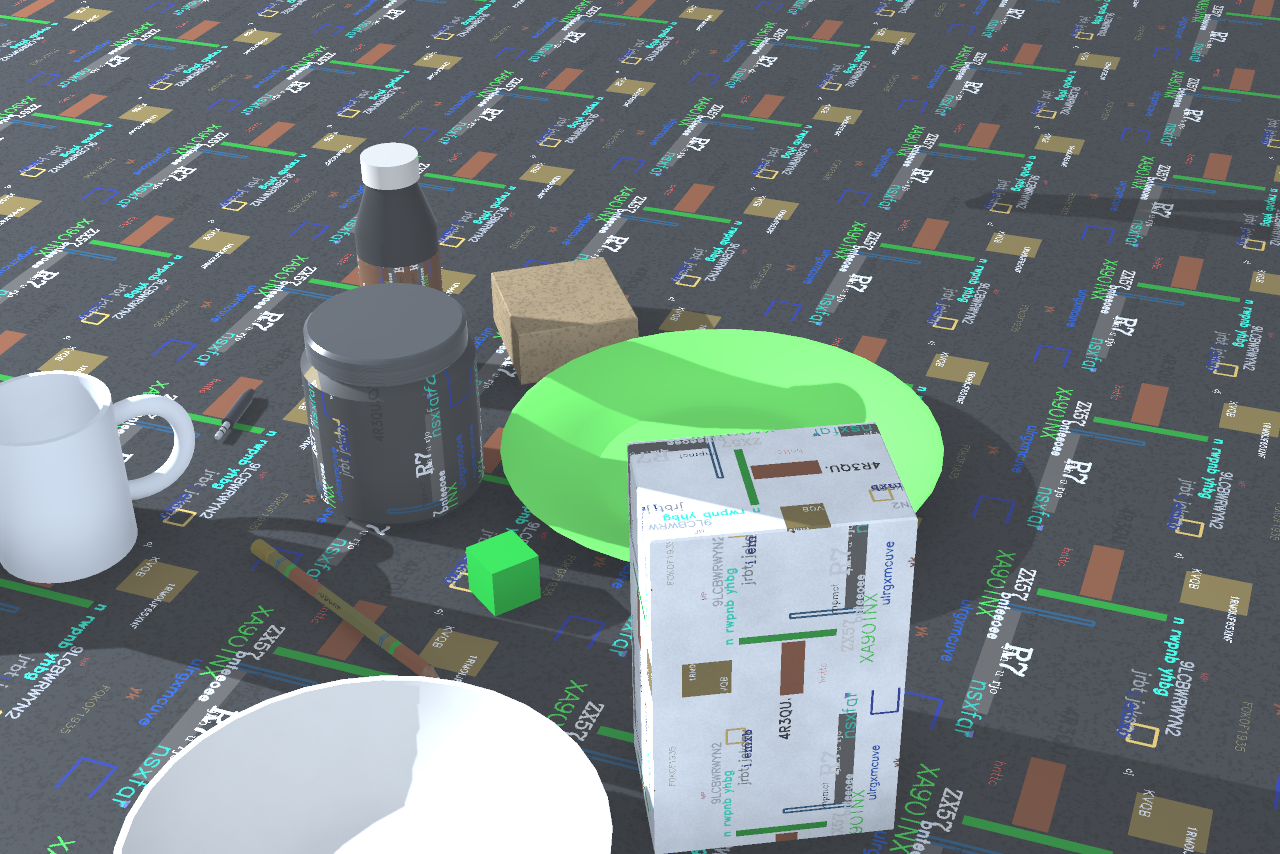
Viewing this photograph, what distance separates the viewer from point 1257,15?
149.8 centimetres

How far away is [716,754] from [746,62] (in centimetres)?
81.9

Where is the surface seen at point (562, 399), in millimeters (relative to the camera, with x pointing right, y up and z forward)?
(-41, 15, 1000)

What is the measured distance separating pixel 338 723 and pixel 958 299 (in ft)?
1.653

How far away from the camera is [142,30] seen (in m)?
1.510

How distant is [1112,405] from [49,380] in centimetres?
55.1

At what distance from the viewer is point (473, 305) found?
1124 mm

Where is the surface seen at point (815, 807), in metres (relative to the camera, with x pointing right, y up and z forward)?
(0.069, -0.150, 0.744)

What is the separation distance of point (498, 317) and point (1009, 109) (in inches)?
18.30

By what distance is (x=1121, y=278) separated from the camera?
1139 mm

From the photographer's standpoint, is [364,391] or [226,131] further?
[226,131]

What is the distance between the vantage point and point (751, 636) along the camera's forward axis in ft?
2.273

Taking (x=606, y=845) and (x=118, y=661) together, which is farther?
(x=118, y=661)

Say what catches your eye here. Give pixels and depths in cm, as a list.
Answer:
- pencil (343,609): 87.0 cm
- box (559,314): 104.7 cm

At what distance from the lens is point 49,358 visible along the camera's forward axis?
108.0 centimetres

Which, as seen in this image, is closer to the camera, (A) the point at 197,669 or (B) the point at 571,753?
(B) the point at 571,753

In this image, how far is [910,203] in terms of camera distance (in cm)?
122.9

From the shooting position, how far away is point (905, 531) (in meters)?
0.676
